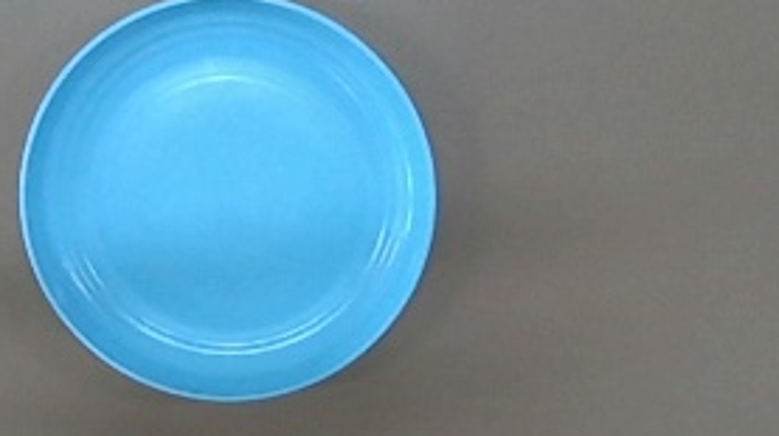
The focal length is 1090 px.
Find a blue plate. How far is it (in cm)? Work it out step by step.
Pixel: (226, 192)
Edges: (21, 198), (434, 198)
Span in pixels = 434 - 21 = 413 px
Real span ≈ 19.7 cm
Distance = focal length · real span / span in pixels = 1090 · 19.7 / 413 = 52.0 cm
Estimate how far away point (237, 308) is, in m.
0.55
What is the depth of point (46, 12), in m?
0.52
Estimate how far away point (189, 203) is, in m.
0.54
